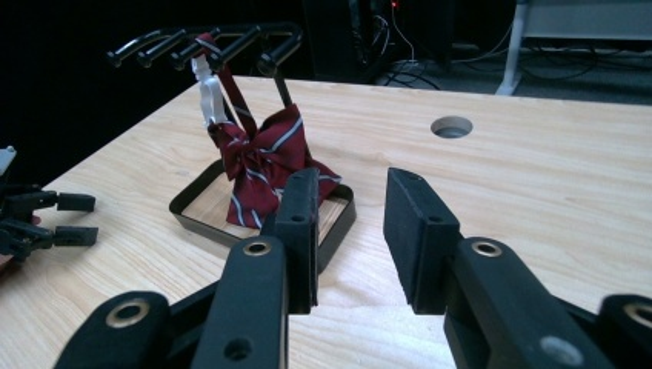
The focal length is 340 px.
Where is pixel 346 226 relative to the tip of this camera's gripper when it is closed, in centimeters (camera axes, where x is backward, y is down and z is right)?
(-21.2, 3.5, 1.2)

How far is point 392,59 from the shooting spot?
6.346 ft

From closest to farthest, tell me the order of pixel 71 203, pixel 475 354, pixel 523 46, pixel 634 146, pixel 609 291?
pixel 475 354
pixel 609 291
pixel 634 146
pixel 71 203
pixel 523 46

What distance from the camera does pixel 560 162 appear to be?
33.8 cm

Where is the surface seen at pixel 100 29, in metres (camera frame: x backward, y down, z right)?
(-1.032, -0.481, -0.699)

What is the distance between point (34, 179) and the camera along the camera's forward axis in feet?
3.231

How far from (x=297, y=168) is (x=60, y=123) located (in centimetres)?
107.1

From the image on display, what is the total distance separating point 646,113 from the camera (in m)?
0.365

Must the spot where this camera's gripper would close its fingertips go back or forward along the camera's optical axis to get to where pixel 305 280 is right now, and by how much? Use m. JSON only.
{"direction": "back", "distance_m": 0.035}

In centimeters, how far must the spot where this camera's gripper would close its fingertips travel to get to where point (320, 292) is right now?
19.8

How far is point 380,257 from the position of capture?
30.2 centimetres

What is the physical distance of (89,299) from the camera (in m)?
0.339

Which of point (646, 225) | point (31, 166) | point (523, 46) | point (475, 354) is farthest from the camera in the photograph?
point (523, 46)

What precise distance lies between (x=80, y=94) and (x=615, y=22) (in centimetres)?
184.6

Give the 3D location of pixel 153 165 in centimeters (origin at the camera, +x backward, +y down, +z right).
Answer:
(-50.9, -2.9, -26.3)

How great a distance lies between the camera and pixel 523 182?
0.330m

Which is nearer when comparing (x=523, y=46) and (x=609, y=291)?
(x=609, y=291)

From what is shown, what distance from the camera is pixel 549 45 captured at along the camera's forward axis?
5.649 feet

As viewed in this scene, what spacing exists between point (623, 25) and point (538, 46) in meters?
0.572

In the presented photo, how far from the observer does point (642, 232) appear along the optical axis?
0.267 metres

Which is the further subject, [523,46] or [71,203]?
[523,46]

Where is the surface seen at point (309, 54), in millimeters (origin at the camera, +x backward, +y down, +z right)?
(-1579, -614, -73)

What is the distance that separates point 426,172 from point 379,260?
0.124 meters

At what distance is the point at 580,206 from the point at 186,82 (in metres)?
1.402

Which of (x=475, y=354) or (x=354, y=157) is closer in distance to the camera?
(x=475, y=354)

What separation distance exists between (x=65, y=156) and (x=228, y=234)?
1027 millimetres

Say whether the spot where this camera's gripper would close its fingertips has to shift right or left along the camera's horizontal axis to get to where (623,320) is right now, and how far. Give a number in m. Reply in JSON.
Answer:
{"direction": "right", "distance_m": 0.040}
